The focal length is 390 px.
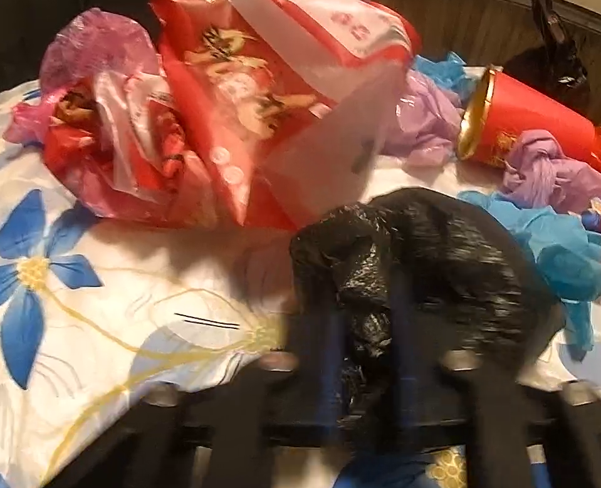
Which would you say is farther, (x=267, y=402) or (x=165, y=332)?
(x=165, y=332)

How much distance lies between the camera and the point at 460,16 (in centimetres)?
68.6

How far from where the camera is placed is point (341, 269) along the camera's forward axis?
0.373 ft

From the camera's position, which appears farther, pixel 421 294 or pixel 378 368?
pixel 421 294

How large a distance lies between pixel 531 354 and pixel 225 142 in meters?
0.133

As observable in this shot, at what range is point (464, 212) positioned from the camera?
126mm

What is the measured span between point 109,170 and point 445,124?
192 millimetres

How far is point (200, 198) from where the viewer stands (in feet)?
0.483

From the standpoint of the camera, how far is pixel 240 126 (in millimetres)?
146

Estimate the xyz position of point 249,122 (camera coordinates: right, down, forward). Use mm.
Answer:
(-21, -47, 147)

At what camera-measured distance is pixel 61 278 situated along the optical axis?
0.502 feet

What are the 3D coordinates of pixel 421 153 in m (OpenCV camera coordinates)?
(0.072, -0.054, 0.220)

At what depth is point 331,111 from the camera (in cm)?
10.9

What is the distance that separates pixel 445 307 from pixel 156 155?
122 mm

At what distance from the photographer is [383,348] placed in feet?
0.311

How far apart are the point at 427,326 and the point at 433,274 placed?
0.074 feet

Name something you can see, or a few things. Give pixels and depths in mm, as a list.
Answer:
- red-and-white snack bag (271, 85): 156 mm
- pink bag (101, 60): 198 mm
- crumpled black plastic bag (421, 248): 119 mm

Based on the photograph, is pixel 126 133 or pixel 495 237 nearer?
pixel 495 237
